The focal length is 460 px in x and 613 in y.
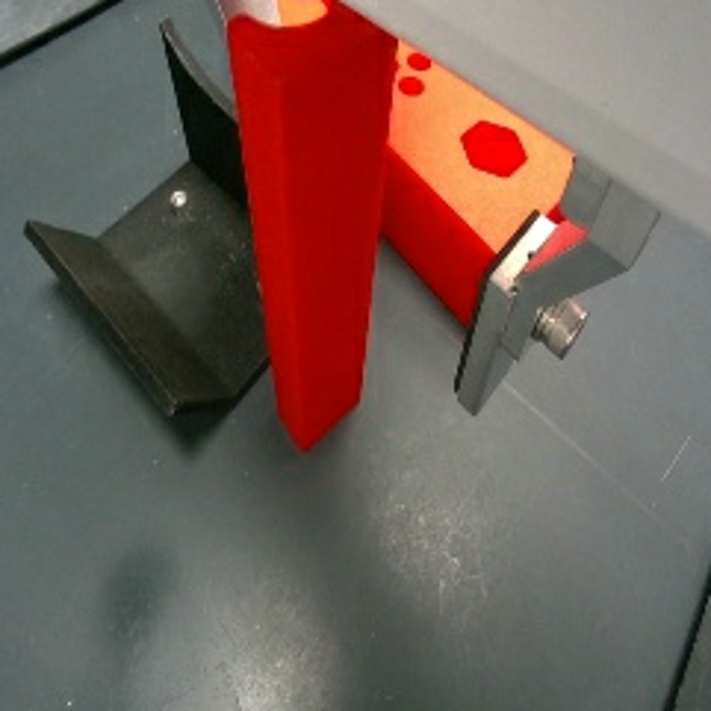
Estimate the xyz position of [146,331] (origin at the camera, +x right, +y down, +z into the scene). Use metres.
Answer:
(-0.101, -0.009, 0.220)

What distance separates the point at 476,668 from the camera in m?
0.191

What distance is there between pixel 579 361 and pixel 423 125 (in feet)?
0.427

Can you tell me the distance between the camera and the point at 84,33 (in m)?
0.359

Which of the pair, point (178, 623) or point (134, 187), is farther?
point (134, 187)

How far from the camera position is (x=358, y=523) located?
0.698 feet

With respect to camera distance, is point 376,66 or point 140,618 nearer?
point 376,66

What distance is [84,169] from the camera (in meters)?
0.296

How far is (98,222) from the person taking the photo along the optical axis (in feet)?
0.914

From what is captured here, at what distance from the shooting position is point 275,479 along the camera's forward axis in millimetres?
219

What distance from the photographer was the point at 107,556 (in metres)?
0.200

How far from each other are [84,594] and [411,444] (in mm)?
155

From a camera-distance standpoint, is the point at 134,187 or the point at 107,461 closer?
the point at 107,461

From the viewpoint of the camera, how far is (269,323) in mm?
179

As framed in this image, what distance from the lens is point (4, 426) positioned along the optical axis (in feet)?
0.728

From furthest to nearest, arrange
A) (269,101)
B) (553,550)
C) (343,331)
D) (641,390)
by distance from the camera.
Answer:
(641,390)
(553,550)
(343,331)
(269,101)

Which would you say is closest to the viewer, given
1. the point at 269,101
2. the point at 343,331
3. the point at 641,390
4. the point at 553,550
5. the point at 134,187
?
the point at 269,101

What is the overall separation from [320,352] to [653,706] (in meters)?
0.173

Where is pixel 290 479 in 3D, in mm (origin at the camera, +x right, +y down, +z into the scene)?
(-31, 44, 220)

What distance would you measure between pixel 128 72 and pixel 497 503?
342mm

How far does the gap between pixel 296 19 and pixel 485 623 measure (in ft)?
0.918

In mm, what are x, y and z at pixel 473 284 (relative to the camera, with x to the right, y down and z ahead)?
(61, -27, 239)

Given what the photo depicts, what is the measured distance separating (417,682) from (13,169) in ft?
1.089
